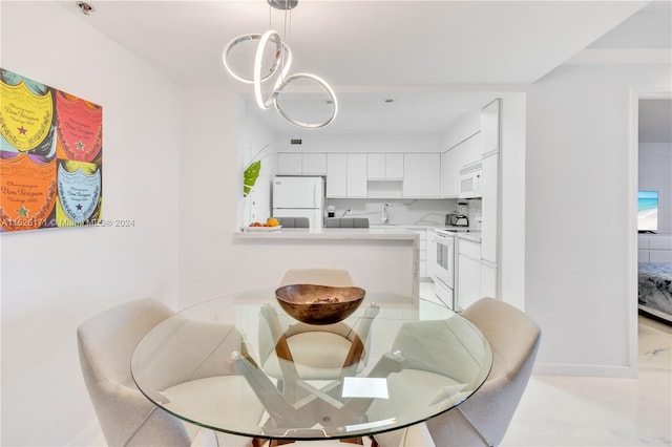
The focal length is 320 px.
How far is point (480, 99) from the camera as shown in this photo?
306cm

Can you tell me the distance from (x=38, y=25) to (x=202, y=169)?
1286mm

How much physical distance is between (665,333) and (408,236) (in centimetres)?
301

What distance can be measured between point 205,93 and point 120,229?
50.6 inches

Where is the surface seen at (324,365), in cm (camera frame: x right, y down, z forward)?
(-4, 56, 128)

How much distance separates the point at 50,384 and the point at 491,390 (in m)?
1.97

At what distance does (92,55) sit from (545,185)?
309 centimetres

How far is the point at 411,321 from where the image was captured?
1.72 meters

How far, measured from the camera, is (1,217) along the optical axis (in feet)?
4.25

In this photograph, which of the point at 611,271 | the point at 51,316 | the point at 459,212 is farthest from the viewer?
the point at 459,212

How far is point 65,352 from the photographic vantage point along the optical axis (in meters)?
1.64

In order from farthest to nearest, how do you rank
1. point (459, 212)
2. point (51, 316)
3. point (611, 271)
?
point (459, 212) → point (611, 271) → point (51, 316)

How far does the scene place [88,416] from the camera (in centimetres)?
179

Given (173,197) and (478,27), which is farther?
(173,197)

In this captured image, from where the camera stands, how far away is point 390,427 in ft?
2.67

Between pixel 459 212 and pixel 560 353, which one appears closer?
pixel 560 353

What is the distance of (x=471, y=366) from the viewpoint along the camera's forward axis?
1.19m

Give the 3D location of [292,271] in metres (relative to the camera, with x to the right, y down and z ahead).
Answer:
(-0.30, 0.33, 2.21)

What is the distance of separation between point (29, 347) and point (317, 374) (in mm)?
1342

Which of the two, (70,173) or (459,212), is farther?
(459,212)

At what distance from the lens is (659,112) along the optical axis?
347 cm

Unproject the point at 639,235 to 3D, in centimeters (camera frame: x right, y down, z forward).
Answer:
(412, 16, 438)

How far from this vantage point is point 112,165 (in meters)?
1.93
